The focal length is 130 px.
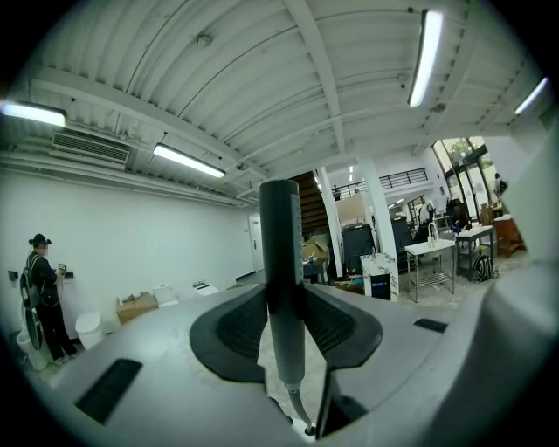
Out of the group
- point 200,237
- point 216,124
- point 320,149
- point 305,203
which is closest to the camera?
point 216,124

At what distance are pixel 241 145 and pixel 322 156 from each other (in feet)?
5.36

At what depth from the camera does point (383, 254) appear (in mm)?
1805

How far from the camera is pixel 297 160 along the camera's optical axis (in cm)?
269.9

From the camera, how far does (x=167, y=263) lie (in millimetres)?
2026

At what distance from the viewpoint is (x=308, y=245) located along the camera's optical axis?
241.8cm

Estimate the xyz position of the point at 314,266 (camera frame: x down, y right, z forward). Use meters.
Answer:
(0.710, 0.493, 1.959)

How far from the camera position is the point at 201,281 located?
258.3 centimetres

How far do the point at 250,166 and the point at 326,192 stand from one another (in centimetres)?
162.6

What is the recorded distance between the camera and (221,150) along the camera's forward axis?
69.63 inches

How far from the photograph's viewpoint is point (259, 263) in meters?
4.68

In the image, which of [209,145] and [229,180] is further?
[229,180]

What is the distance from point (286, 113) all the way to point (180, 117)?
1.39 metres

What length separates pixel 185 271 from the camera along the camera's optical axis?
232.9 centimetres

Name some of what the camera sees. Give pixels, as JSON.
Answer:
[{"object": "person", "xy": [40, 280]}, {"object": "wand", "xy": [281, 280]}]

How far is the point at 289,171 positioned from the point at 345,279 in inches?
98.79

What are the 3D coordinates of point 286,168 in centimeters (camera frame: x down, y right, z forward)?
(-119.7, 8.7, 289.0)

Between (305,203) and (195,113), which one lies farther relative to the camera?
(305,203)
